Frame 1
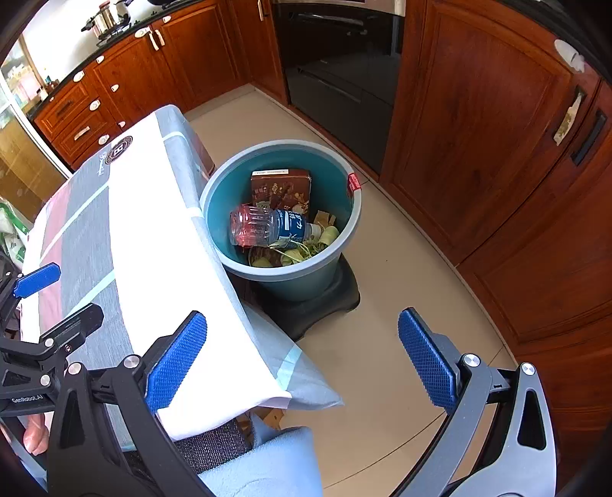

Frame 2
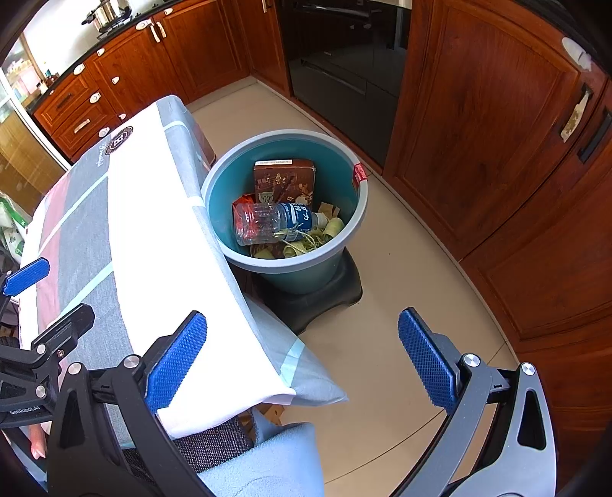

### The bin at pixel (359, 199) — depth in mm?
It's about 286mm away.

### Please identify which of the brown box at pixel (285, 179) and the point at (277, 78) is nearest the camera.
The brown box at pixel (285, 179) is the nearer one.

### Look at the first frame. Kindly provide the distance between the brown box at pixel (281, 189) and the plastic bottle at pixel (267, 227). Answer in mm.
I'd say 77mm.

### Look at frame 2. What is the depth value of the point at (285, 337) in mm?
281mm or so.

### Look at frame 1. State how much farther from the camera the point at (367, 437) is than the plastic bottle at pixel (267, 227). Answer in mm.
My estimate is 115mm.

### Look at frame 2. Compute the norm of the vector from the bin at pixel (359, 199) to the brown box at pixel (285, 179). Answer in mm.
I get 153mm.

